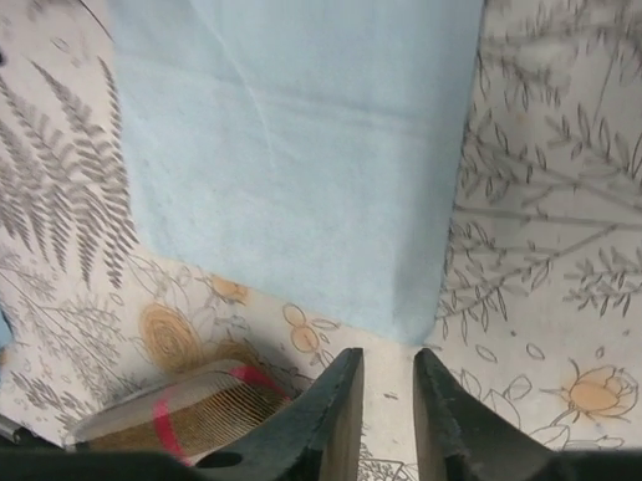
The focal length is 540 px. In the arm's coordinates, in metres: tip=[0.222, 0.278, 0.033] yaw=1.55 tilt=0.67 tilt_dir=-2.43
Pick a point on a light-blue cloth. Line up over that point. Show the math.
Light-blue cloth: at (294, 88)
Spot straight below the gripper: (431, 318)
Error right in the picture ≈ -0.047 m
Error up in the picture ≈ 0.069 m
Picture right, in the arm's axes = (cos(yaw), sin(yaw)) = (cos(1.55), sin(1.55)) = (0.021, 1.000)
Picture up, in the arm's axes = (-sin(yaw), cos(yaw)) = (-1.000, 0.021)
Move = error right × picture right + error up × picture up = -0.047 × (0.021, 1.000) + 0.069 × (-1.000, 0.021) = (-0.070, -0.046) m
New position = tip + move = (0.222, 0.278) + (-0.070, -0.046) = (0.152, 0.232) m
Distance to move = √((-0.070)² + (-0.046)²) = 0.084 m
Lined up to begin with (within 0.02 m)? 0.084 ≥ 0.02, so no
